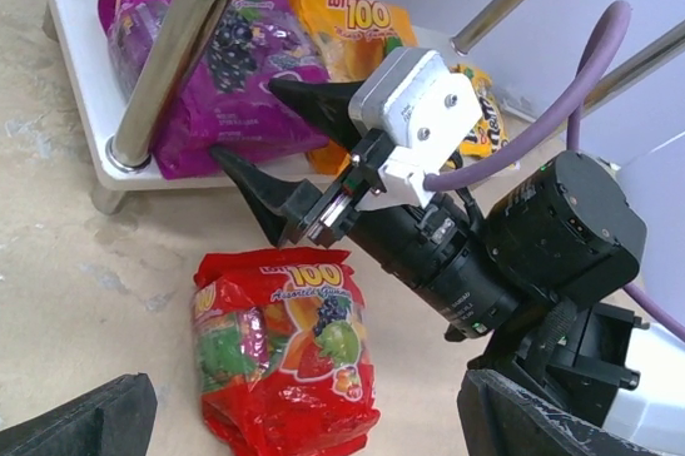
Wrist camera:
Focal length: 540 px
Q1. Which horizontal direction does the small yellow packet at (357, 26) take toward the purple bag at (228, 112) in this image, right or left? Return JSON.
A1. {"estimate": "left"}

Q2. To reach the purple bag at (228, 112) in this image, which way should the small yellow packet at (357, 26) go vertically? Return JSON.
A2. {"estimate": "down"}

